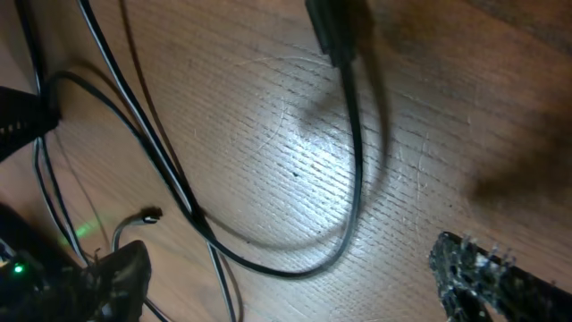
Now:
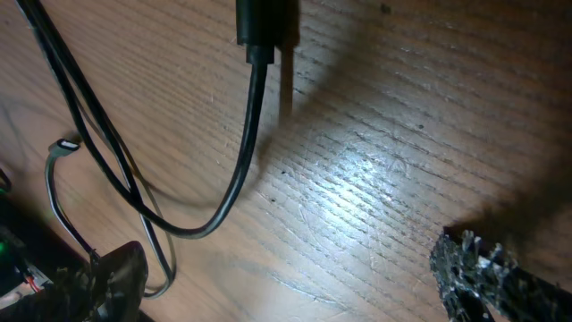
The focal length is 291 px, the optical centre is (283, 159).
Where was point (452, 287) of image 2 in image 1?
on the gripper
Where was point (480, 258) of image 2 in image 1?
on the gripper
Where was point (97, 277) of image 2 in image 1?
on the gripper
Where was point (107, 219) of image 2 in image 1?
hidden
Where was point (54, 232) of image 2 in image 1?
[69, 256]
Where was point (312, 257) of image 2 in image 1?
[268, 294]
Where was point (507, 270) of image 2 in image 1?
on the gripper
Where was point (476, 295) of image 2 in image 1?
on the gripper
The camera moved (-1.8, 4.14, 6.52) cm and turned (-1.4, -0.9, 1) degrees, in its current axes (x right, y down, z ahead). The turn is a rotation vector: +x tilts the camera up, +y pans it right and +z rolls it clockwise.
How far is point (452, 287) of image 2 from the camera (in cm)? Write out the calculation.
Same point in image 1: it moves with the camera, so can't triangulate
Depth ≈ 8.6 cm
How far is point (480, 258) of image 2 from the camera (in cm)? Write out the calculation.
Same point in image 1: it moves with the camera, so can't triangulate
Depth ≈ 7.8 cm
